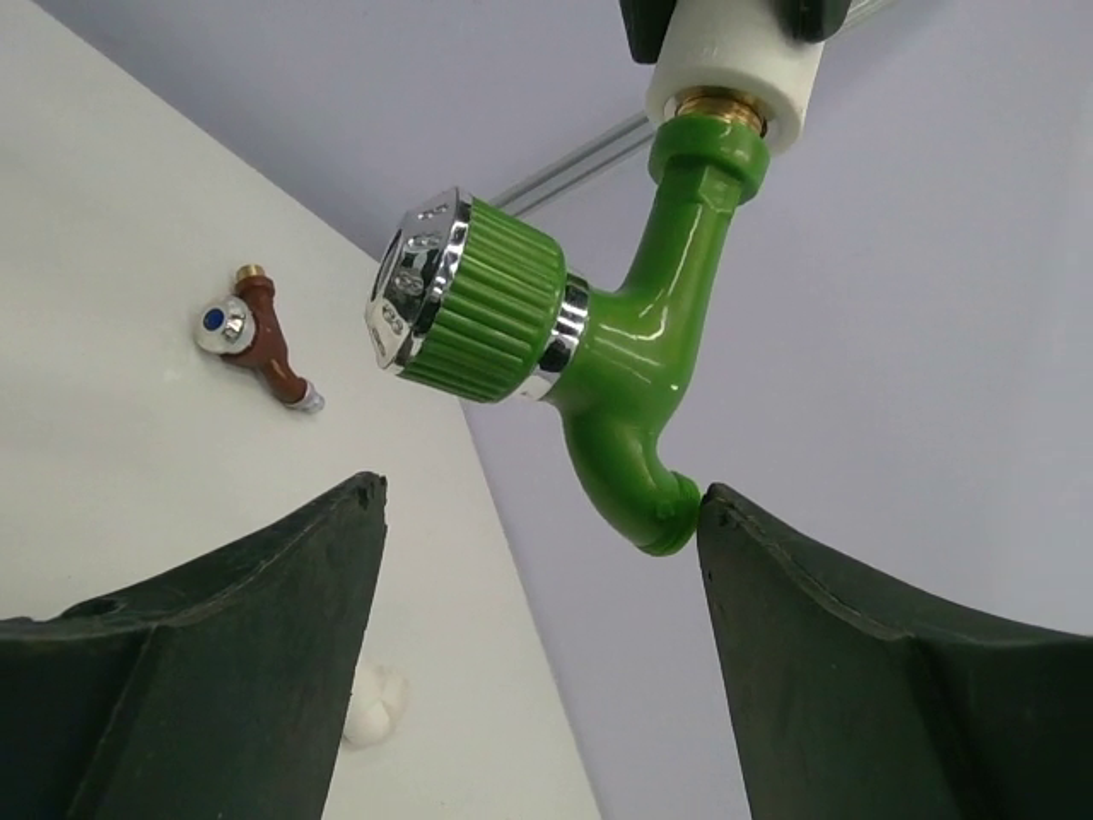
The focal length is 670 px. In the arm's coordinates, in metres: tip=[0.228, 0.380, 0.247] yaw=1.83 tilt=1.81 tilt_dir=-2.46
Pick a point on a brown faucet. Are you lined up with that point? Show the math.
Brown faucet: at (260, 339)
Spot straight below the gripper: (536, 489)
Gap right in the image ~ -0.051 m
Gap up in the image ~ 0.285 m
Image right, in the arm's axes = (cos(yaw), sin(yaw)) = (cos(1.83), sin(1.83)) = (-0.256, 0.967)
Image up, in the arm's axes = (-sin(yaw), cos(yaw)) = (-0.967, -0.256)
Move = gap right * image right + gap up * image up = -0.051 * (-0.256, 0.967) + 0.285 * (-0.967, -0.256) = (-0.263, -0.122) m
Target = tip + move = (0.228, 0.380) + (-0.263, -0.122) = (-0.035, 0.258) m
Length of the move = sqrt((-0.263)**2 + (-0.122)**2) = 0.290 m
Lined up (within 0.02 m)? 0.290 >= 0.02, so no
